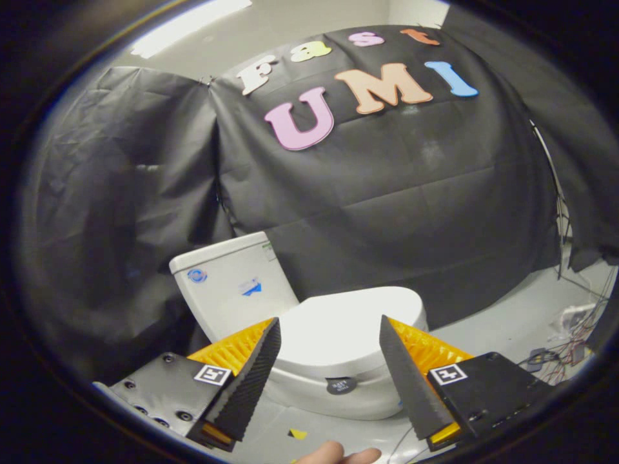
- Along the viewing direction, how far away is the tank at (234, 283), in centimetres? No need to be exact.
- I'd say 56 centimetres.
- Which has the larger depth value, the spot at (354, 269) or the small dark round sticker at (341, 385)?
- The spot at (354, 269) is the more distant one.
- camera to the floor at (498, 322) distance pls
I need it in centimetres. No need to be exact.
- I'd say 49 centimetres.
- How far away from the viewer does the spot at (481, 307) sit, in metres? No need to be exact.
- Its depth is about 0.63 metres.
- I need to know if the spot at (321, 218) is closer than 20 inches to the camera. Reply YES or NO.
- NO
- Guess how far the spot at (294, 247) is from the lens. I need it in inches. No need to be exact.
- Somewhere near 35 inches.
